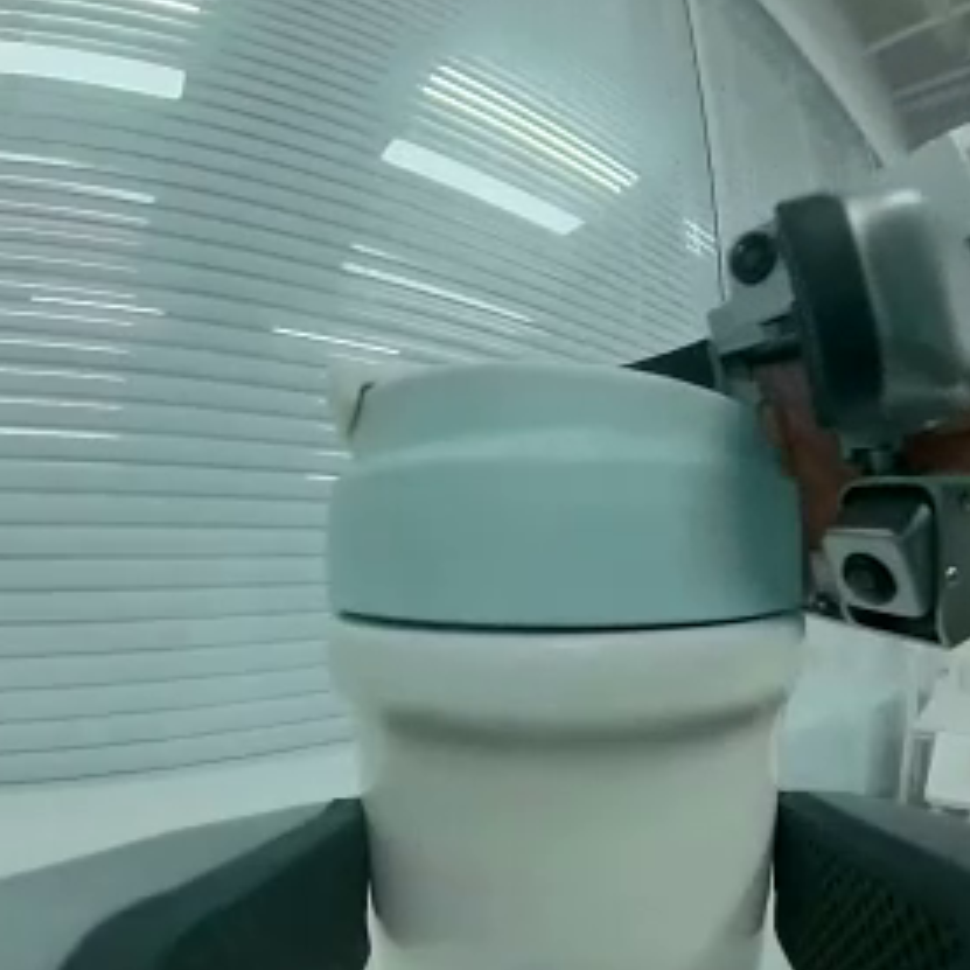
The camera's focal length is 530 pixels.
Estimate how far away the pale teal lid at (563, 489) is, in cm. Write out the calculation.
Physical span ≈ 3.2 cm
Opposite edges: (563, 369), (563, 632)
Span in pixels = 632 - 369 = 263 px
Depth = focal length × physical span / span in pixels = 530 × 3.2 / 263 = 6.4 cm
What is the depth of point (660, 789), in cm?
6.3
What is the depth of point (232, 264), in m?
0.356
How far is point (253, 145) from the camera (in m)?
0.352
